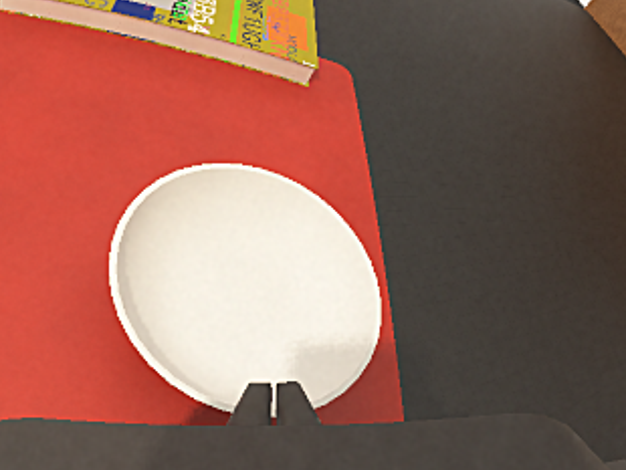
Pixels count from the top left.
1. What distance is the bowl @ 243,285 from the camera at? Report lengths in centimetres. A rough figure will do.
approximately 27 cm
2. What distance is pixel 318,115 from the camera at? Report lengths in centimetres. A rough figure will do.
approximately 37 cm
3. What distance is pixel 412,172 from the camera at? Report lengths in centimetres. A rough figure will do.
approximately 38 cm
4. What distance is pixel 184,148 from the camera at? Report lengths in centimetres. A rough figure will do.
approximately 30 cm
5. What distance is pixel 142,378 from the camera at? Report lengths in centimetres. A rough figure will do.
approximately 22 cm
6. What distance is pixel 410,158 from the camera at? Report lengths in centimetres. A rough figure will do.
approximately 39 cm
